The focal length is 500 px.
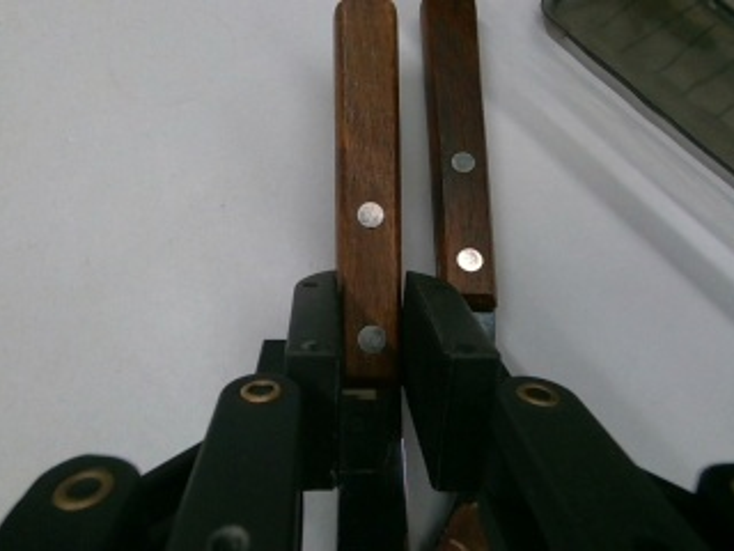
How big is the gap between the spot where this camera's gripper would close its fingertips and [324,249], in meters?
0.02

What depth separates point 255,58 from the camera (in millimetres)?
147

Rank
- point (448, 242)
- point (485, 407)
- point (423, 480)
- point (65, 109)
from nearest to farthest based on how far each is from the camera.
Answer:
point (485, 407) → point (423, 480) → point (448, 242) → point (65, 109)

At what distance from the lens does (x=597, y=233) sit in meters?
0.13

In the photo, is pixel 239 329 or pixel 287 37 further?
pixel 287 37

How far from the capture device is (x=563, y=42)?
0.15 meters

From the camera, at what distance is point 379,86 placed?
10.0cm

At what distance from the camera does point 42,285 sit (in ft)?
0.39

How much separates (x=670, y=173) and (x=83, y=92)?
167 millimetres

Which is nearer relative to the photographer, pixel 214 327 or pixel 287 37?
pixel 214 327

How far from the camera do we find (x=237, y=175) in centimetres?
13.2

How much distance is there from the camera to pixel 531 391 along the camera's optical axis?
0.229 ft

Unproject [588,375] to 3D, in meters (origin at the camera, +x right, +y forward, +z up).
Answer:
(0.051, 0.121, -0.023)

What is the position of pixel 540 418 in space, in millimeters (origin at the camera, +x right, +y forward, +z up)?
(21, 63, -18)

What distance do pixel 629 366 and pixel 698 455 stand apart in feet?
0.07

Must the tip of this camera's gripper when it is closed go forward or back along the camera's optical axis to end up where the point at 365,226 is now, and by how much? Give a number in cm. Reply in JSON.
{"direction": "back", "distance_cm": 1.8}

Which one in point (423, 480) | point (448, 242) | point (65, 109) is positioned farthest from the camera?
point (65, 109)

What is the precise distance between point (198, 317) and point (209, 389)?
0.058ft

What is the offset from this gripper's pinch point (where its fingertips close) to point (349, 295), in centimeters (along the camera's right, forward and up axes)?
(-0.1, -2.1, 0.3)

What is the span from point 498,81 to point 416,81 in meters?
0.02

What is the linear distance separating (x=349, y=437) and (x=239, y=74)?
0.11m

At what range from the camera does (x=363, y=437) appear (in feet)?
0.28

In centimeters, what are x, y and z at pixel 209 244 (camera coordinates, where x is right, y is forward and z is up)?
(-4.0, 12.5, 0.8)

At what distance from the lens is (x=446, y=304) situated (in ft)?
0.27

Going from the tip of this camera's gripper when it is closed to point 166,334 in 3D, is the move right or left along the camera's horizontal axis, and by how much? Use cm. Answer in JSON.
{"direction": "left", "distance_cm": 4.7}

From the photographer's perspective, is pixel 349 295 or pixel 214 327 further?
pixel 214 327

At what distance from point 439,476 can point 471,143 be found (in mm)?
79
